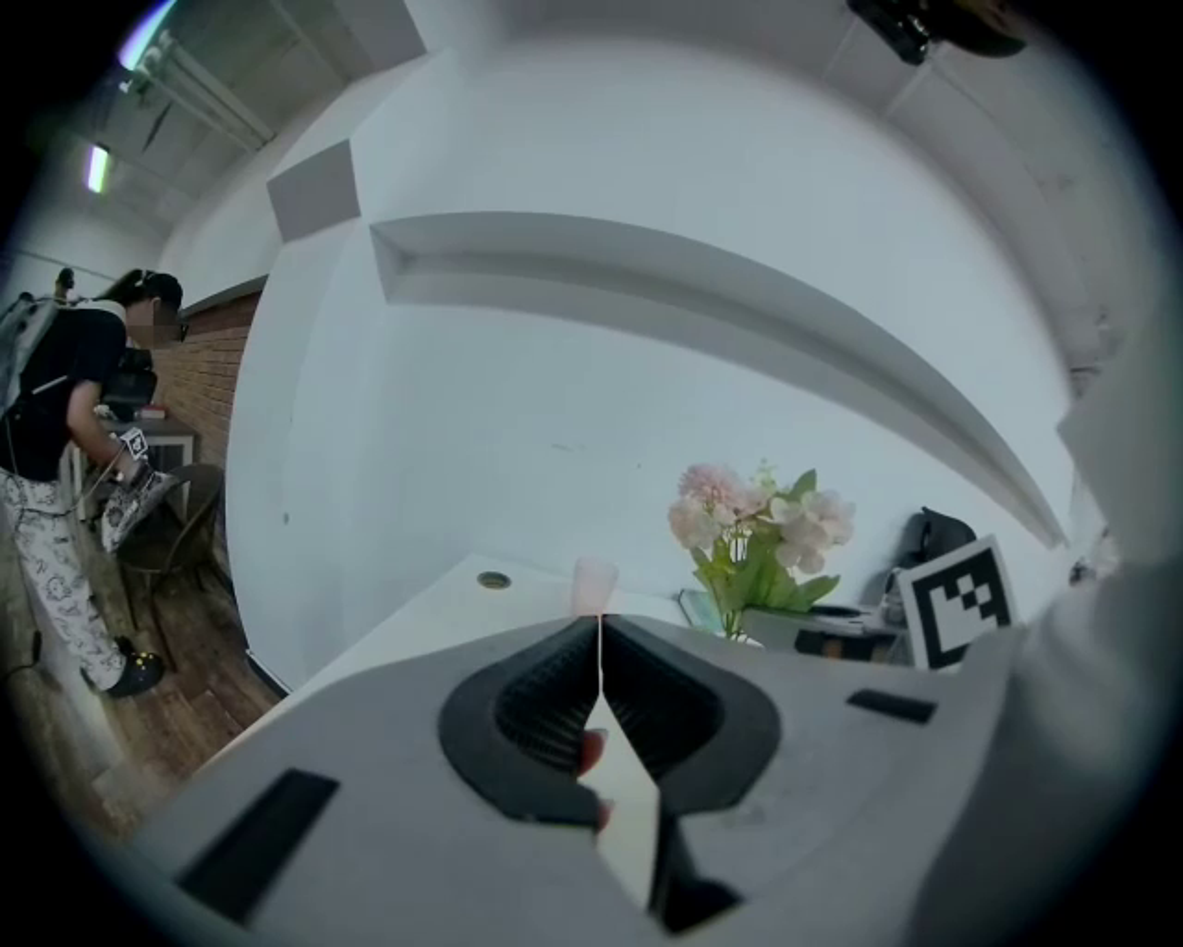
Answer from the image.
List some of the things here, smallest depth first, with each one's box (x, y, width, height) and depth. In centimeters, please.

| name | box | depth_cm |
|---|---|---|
| pink flower bouquet | [669, 464, 185, 174] | 19.7 |
| pink cup | [571, 557, 46, 59] | 44.9 |

